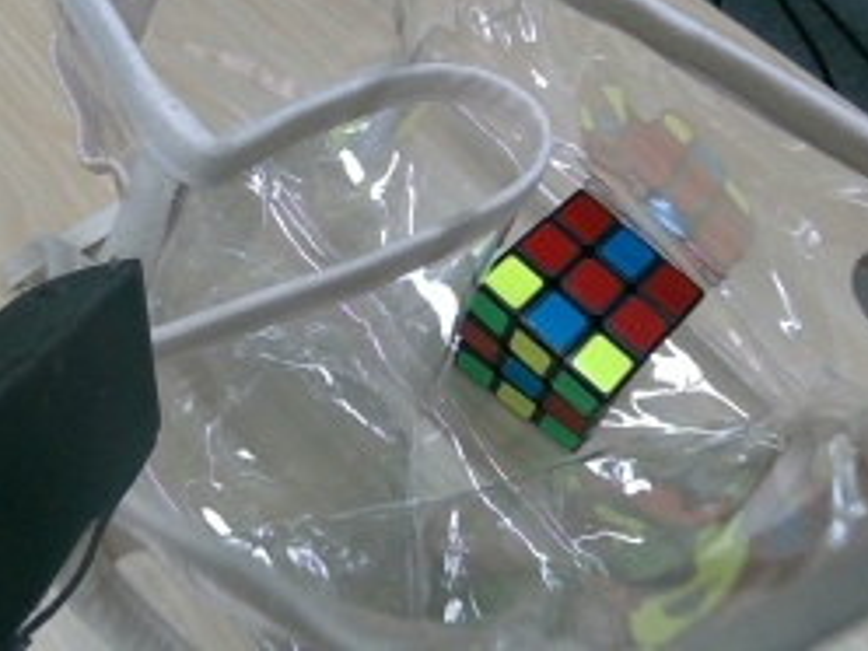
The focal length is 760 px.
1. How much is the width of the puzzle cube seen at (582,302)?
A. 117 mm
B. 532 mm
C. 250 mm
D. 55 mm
D
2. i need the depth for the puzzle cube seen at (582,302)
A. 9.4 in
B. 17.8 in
A
